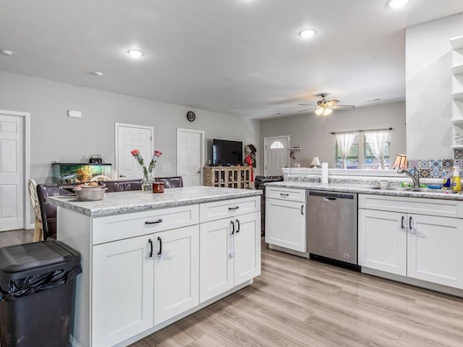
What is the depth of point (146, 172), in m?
2.545
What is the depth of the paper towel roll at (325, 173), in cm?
375.0
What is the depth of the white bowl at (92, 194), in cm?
188.1
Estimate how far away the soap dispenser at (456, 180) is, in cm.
266.4
